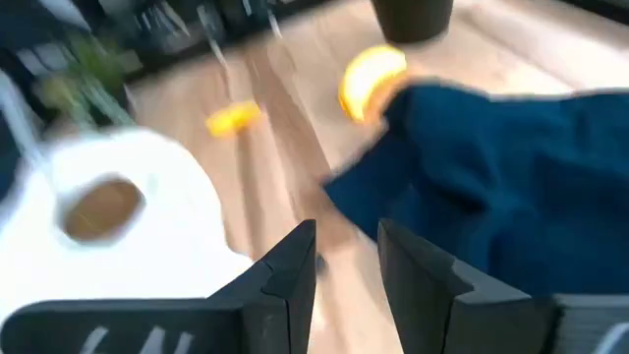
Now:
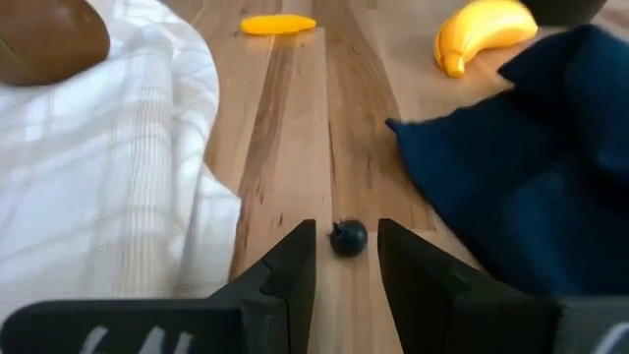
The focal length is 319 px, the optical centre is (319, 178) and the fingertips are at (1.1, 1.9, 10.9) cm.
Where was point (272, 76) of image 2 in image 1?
[243, 163]
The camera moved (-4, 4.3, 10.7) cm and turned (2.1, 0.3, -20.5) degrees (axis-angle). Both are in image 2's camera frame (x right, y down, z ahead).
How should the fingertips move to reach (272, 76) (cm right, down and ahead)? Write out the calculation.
Match in image 1: (243, 163)
Lens distortion: small
Without the rotation = (243, 163) rotated by (-2.1, -0.3, 20.5) degrees = (249, 149)
Disparity in y = 149 - 76 = 73 px
Pixels from centre = 149 - 178 = -29 px
Depth = (focal length * move down - pixels from centre * move ahead) / disparity = (319 * 4.3 - (-29) * 10.7) / 73 = (1371.7 - (-310.3)) / 73 = 1682 / 73 = 23.0 cm
Right of the camera = (x - centre x) * depth / focal length = (272 - 319) * 23.0 / 319 = -3.4 cm
Down from the camera = (y - centre y) * depth / focal length = (76 - 178) * 23.0 / 319 = -7.4 cm
Offset = (right, down, depth) - fingertips = (-3.4, -7.4, 23.0) - (1.1, 1.9, 10.9) = (-4.5, -9.3, 12.1) cm
Between the fingers? no
